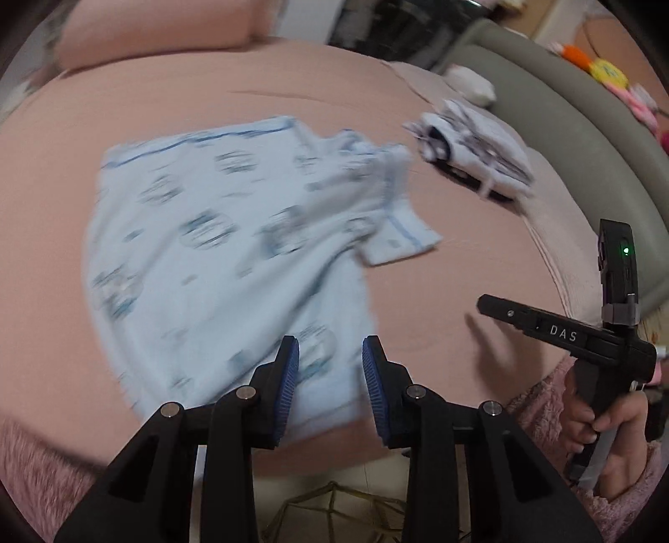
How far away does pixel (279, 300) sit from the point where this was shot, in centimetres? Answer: 17.6 cm
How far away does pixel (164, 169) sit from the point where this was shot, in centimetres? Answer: 21.9 cm
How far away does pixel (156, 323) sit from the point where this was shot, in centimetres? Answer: 14.7 cm
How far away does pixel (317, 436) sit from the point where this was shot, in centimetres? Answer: 13.9 cm
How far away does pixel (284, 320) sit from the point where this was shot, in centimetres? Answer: 16.7 cm
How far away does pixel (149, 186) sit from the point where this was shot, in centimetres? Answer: 20.3 cm
